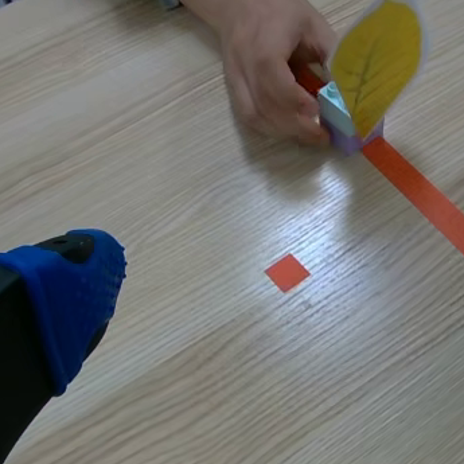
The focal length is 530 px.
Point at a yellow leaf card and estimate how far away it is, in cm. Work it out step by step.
Pixel: (379, 55)
Edge pixels: (344, 100), (418, 7)
Span in the image = sqrt((418 - 344)**2 + (100 - 7)**2) = 119 px
Actual span ~ 6.4 cm
Depth = focal length * actual span / span in the image = 530 * 6.4 / 119 = 28.5 cm
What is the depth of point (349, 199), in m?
0.344
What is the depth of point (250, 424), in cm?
27.7
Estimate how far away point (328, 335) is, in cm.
29.8
